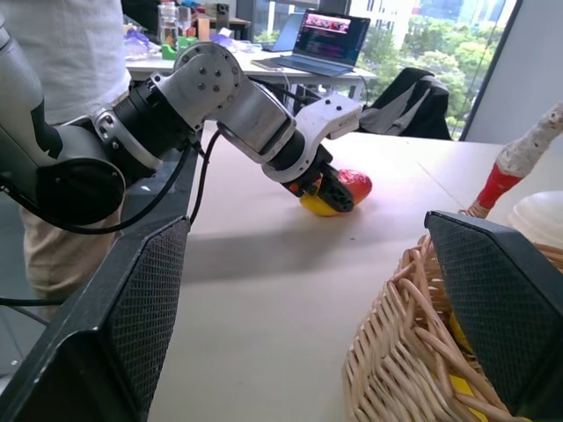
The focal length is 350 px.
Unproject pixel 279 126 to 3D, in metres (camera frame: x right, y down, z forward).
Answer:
(0.002, -0.078, 0.324)

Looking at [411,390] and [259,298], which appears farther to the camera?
[259,298]

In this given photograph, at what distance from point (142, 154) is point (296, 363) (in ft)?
0.682

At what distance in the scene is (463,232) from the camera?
0.085 metres

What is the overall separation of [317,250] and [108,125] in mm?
231

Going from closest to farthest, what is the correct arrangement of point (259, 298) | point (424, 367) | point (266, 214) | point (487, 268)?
point (487, 268)
point (424, 367)
point (259, 298)
point (266, 214)

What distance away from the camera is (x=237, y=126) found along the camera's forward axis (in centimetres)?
31.2

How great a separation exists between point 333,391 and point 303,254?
148 millimetres

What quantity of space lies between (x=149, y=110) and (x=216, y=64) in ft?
0.217

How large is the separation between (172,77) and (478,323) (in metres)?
0.272

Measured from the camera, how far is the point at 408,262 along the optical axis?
0.206m

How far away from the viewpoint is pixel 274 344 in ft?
0.876

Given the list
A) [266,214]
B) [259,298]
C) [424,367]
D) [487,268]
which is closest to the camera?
[487,268]

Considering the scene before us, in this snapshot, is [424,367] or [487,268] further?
[424,367]

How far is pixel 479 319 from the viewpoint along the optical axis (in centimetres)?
7.8

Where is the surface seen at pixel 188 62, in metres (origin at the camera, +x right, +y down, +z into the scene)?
(-0.069, -0.116, 0.273)

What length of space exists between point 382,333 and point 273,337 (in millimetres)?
106

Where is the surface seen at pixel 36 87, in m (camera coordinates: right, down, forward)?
(-0.162, -0.082, 0.232)

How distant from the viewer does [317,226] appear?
1.347ft

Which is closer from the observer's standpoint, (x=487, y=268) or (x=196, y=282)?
(x=487, y=268)

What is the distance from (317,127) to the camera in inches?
14.06

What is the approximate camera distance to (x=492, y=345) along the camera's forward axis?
0.074 m

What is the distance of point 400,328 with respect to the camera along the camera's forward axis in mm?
172
